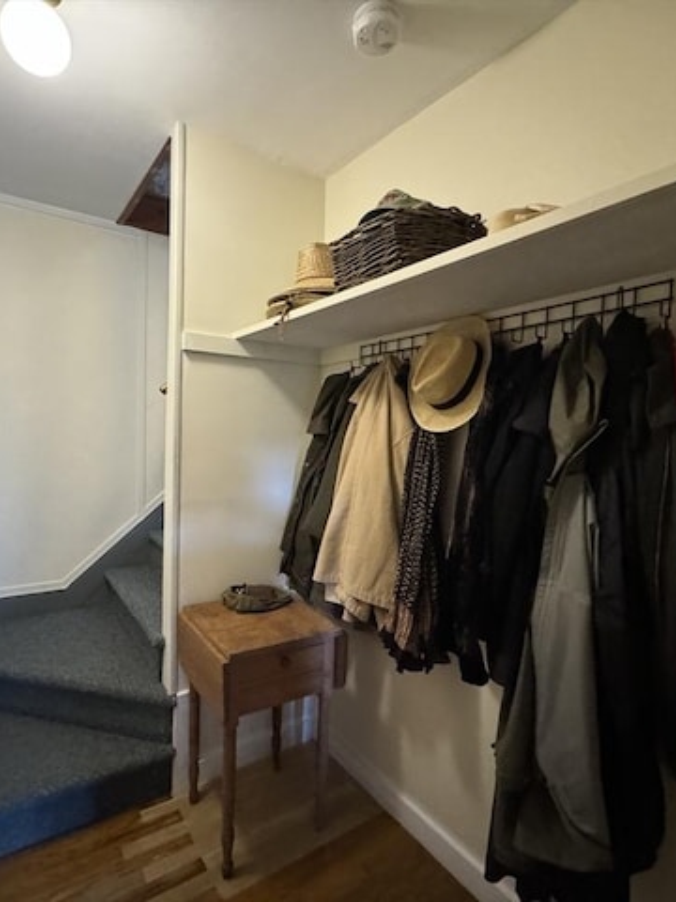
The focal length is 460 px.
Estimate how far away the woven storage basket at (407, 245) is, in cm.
112.1
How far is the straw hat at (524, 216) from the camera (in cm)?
92.2
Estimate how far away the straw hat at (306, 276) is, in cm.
146.4
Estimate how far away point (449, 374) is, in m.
1.225
